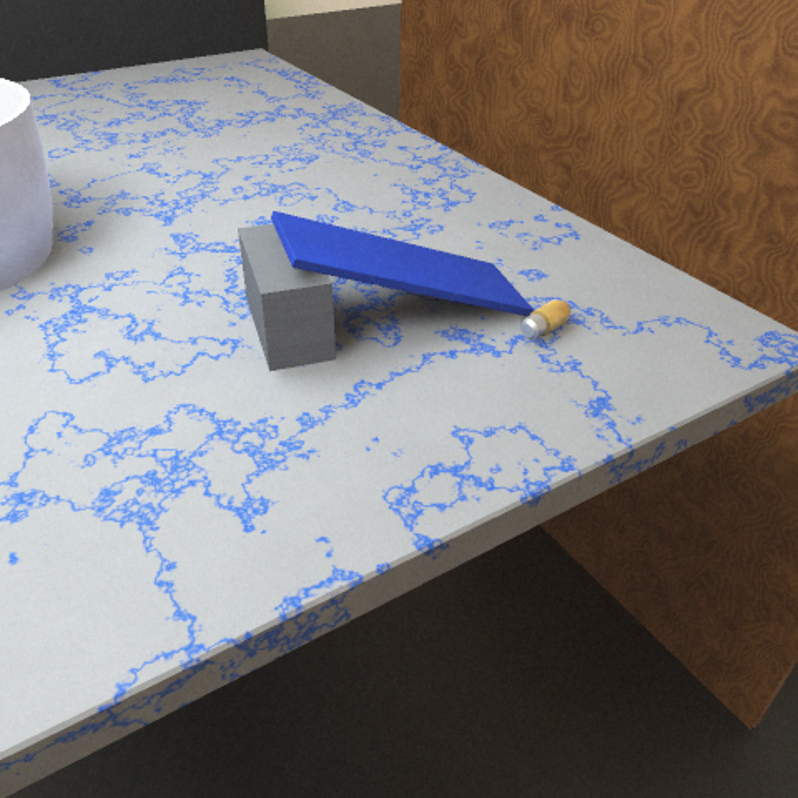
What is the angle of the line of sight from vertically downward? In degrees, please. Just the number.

52

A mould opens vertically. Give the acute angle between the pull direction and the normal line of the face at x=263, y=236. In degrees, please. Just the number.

0

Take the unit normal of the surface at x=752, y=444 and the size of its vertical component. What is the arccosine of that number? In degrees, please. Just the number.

90

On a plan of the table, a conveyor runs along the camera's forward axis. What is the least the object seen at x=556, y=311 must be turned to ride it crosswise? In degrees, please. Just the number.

44

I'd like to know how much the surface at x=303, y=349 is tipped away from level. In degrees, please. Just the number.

90

